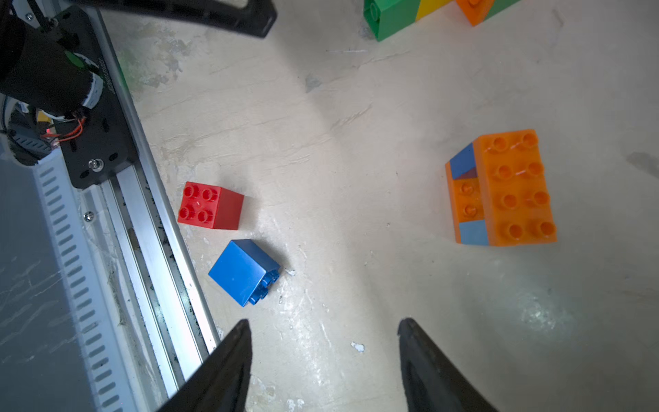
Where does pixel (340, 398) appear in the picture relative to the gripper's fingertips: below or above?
below
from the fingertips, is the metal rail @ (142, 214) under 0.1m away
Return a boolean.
false
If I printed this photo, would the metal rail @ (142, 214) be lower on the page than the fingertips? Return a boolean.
false
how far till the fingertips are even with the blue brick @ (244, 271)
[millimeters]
77mm
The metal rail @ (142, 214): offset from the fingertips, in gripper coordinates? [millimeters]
left: 186mm, down: 24mm, forward: 140mm
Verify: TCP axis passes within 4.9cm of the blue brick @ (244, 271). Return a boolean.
false
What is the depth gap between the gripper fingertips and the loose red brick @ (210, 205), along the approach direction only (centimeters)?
10.2cm
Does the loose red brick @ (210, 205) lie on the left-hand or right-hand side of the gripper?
left
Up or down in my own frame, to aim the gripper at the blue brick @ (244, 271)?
down
